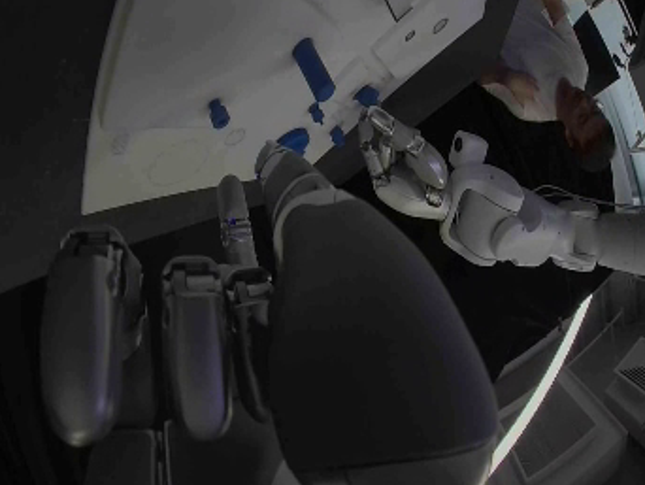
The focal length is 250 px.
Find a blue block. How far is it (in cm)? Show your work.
Position in the image: (308, 59)
Opposite edges: (300, 44), (328, 97)
Apparent size = sqrt((328 - 300)**2 + (97 - 44)**2) = 60 px
True size ~ 3.9 cm
Depth = focal length * true size / apparent size = 250 * 3.9 / 60 = 16.2 cm
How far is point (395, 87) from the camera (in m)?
0.356
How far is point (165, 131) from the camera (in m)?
0.183
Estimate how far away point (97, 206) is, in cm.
20.2
